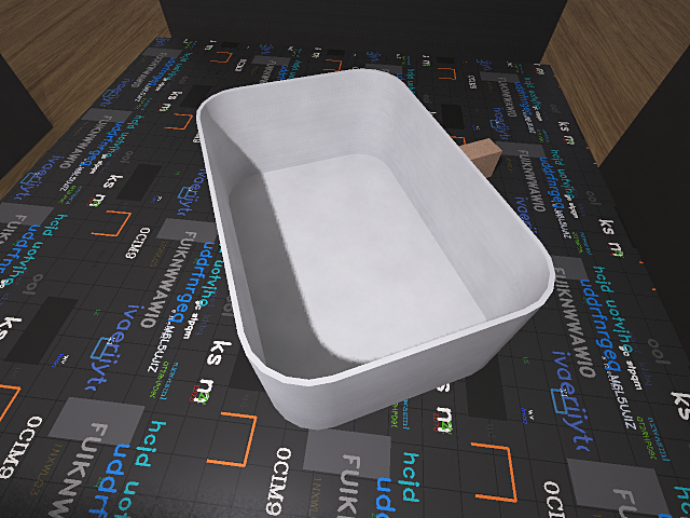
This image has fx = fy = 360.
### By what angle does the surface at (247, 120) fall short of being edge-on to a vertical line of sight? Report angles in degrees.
0

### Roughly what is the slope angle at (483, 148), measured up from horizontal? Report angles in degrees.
0

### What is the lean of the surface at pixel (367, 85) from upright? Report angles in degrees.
0

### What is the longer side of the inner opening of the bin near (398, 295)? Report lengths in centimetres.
39.7

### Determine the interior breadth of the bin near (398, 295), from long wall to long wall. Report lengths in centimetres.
26.6

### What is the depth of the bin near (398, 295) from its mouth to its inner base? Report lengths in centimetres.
14.3

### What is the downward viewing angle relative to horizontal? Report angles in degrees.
54

